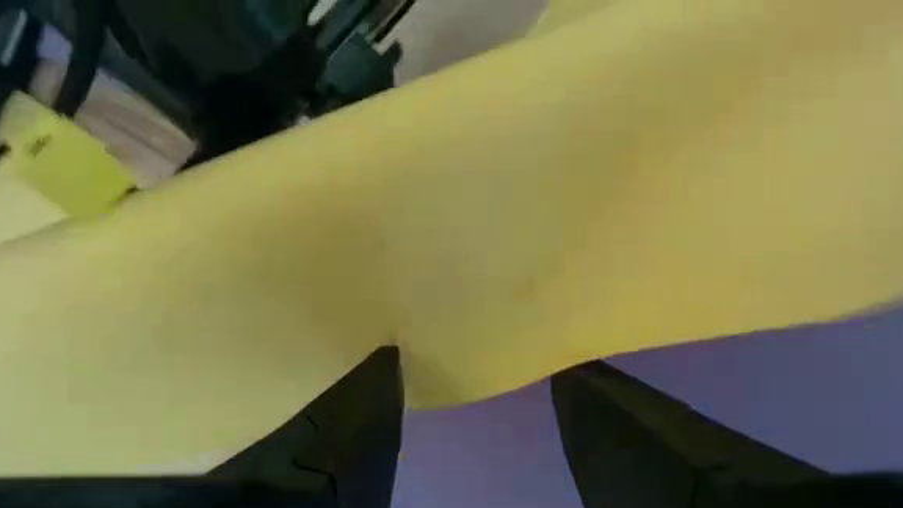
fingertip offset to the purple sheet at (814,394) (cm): 9.6 right; 2.3 down; 2.8 forward
